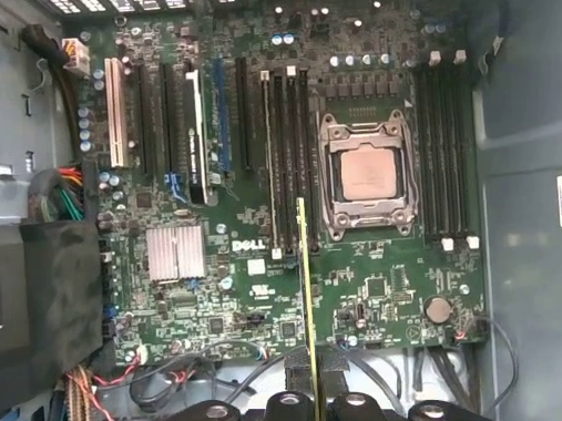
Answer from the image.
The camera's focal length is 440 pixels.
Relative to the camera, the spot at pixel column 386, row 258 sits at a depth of 36 centimeters.
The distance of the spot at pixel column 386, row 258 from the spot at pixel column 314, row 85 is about 15 centimeters.
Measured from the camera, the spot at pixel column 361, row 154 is 35 centimeters away.
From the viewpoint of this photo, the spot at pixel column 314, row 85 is 36 centimeters away.
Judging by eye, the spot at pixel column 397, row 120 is 36 centimeters from the camera.
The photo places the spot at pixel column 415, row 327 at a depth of 36 centimeters.
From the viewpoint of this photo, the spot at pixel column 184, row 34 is 35 centimeters away.
